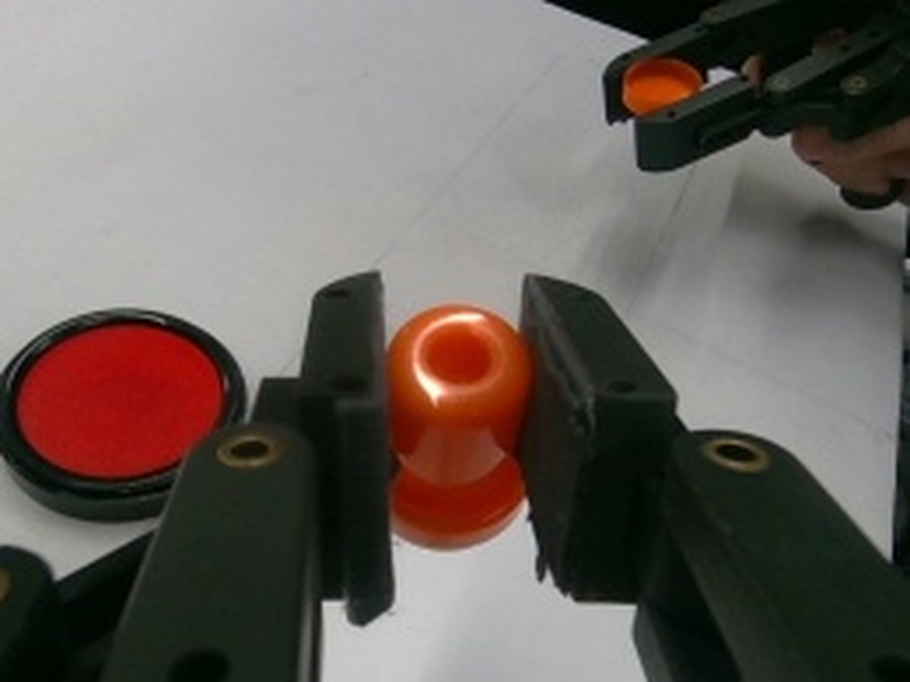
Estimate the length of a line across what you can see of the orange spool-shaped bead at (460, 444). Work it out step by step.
True size ≈ 3.4 cm
Opposite edges: (460, 306), (460, 547)
Size in the image = 547 - 306 = 241 px
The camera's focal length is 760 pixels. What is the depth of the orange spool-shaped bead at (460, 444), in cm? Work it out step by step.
Distance from the camera = focal length * true size / size in the image = 760 * 3.4 / 241 = 10.7 cm
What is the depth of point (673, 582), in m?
0.077
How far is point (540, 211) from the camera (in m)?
0.327
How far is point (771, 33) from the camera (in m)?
0.278
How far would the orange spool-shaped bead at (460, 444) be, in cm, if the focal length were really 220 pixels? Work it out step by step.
Distance from the camera = focal length * true size / size in the image = 220 * 3.4 / 241 = 3.1 cm
